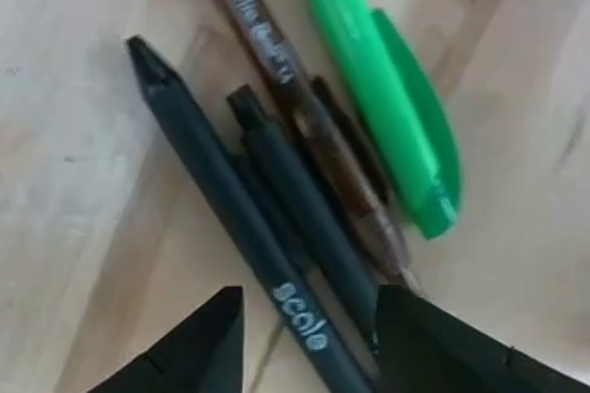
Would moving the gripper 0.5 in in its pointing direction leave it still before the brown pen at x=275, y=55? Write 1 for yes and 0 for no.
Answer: 1
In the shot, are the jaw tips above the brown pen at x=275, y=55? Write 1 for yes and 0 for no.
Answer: 0
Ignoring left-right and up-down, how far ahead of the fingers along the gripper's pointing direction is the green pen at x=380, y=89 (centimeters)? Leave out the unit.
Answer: 3
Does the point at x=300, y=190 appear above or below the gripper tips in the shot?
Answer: above
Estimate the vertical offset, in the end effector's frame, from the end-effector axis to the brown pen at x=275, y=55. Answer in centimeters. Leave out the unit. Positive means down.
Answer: -5
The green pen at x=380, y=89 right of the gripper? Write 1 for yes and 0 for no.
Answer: 1
